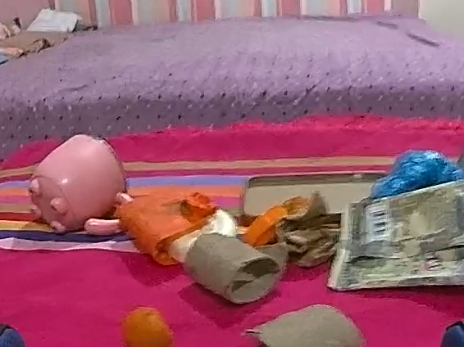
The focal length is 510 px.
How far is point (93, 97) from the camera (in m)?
1.19
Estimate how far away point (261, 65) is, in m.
1.27
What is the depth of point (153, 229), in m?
0.39
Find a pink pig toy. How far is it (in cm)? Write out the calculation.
Position in the image: (76, 185)
Endpoints: (75, 230), (80, 134)
Apparent size = √((80 − 75)² + (230 − 134)²) = 96 px
True size ≈ 8.7 cm
Depth = focal length × true size / apparent size = 510 × 8.7 / 96 = 46.2 cm
